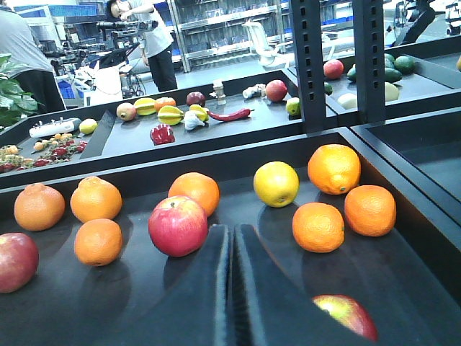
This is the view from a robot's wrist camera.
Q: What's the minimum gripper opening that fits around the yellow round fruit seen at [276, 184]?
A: 0.084 m
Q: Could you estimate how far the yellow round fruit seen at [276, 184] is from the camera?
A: 0.645 m
